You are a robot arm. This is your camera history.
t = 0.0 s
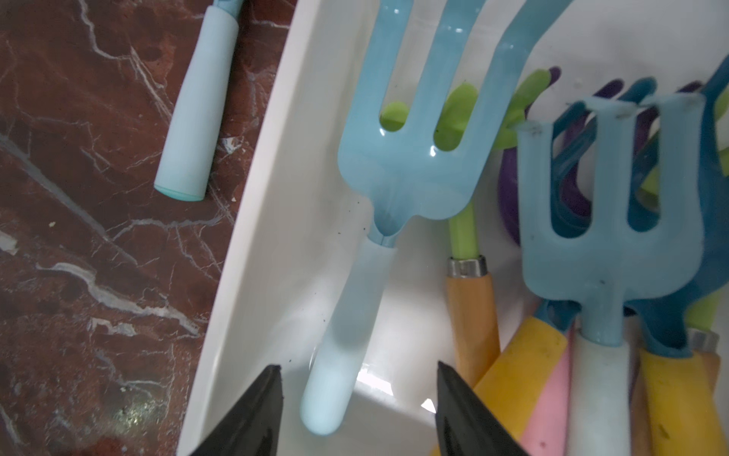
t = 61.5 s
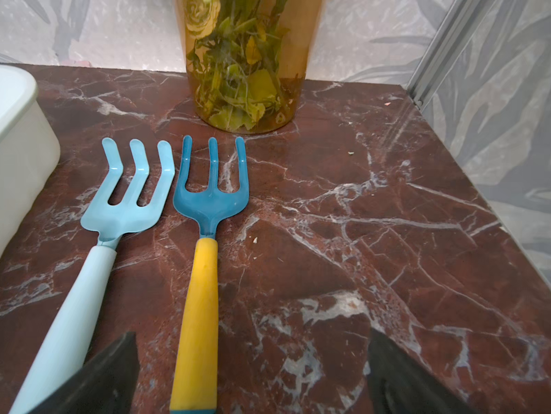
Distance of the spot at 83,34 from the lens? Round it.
Somewhere near 13 inches.

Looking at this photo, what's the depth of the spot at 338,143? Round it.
I'd estimate 12 inches.

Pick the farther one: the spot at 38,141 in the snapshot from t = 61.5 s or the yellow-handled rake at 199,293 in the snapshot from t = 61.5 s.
My answer is the spot at 38,141 in the snapshot from t = 61.5 s.

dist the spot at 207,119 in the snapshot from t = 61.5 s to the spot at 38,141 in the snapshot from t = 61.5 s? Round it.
The distance is about 7 inches.

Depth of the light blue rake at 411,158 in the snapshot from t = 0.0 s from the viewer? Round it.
Maybe 5 inches.

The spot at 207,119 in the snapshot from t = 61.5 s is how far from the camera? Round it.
Its depth is about 11 inches.

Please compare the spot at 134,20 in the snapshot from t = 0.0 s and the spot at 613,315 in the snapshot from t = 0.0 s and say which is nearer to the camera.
The spot at 613,315 in the snapshot from t = 0.0 s is closest.

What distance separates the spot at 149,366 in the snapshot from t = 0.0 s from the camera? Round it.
Estimated at 7 inches.

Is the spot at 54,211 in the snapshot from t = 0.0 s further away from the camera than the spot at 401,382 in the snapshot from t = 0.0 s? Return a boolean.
true

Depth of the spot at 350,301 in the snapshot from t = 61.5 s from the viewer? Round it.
About 7 inches.

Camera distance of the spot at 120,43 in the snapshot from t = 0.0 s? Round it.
Its depth is about 7 inches.

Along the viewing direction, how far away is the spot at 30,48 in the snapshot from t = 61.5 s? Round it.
It's about 13 inches away.

